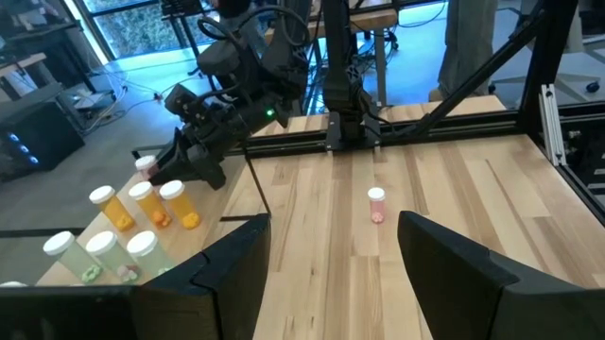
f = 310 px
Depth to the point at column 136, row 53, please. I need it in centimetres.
Approximately 448.2 centimetres.
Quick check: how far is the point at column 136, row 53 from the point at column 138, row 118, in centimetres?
Roughly 176.2 centimetres.
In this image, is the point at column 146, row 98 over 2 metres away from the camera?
yes
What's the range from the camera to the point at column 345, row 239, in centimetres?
Looks like 51.4 centimetres.
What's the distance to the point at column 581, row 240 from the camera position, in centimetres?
43.0 centimetres from the camera.
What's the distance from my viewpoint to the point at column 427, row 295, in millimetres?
About 86 millimetres.
